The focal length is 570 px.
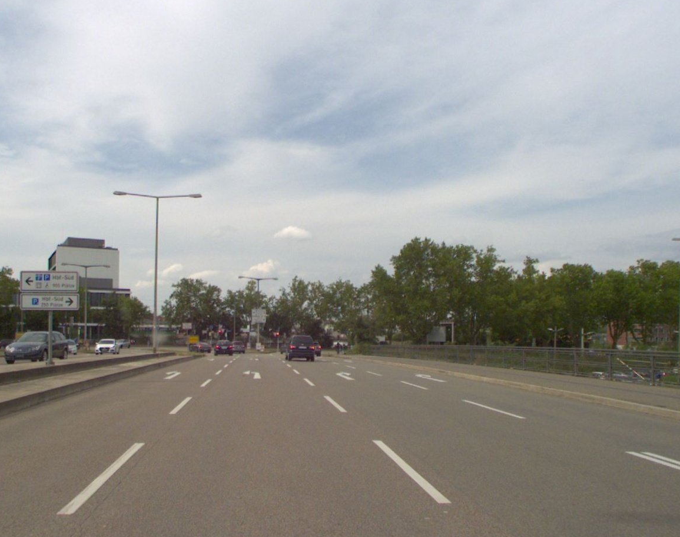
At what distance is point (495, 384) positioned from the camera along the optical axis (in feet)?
64.3

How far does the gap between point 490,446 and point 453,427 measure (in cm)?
161

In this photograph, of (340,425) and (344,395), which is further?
(344,395)

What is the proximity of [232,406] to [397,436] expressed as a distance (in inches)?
168

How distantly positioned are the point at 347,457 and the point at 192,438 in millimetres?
2438

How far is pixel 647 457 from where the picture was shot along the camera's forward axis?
7.93 meters

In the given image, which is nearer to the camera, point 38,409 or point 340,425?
point 340,425

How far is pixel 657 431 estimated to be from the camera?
10.3m

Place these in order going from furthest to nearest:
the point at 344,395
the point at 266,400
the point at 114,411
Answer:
the point at 344,395
the point at 266,400
the point at 114,411

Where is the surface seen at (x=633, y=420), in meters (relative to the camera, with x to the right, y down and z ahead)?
(5.43, 2.91, 11.61)

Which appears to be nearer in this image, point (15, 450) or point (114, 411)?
point (15, 450)

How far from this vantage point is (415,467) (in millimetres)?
6607

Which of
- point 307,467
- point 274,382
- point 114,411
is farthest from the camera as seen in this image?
point 274,382

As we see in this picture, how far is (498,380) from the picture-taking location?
20.3 meters

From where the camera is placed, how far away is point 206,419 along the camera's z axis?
9557 mm

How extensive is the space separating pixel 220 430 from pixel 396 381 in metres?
11.2

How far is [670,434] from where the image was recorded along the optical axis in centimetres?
1004

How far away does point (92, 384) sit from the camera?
15416 mm

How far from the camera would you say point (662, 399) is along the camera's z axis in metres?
14.3

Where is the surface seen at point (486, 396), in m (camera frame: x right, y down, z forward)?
(3.63, 3.31, 15.26)

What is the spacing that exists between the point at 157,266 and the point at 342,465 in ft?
103

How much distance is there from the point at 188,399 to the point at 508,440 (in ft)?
23.7

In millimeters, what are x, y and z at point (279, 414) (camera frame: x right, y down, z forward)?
(-1173, 2688, 10386)
